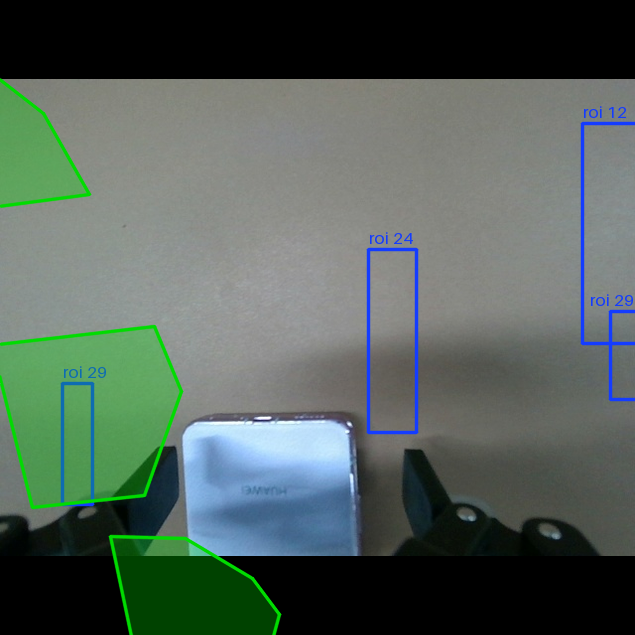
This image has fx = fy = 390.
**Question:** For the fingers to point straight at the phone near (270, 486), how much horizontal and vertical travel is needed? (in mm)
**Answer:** 10 mm left, then 12 mm down

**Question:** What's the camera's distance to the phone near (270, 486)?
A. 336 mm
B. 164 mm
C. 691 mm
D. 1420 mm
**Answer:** B

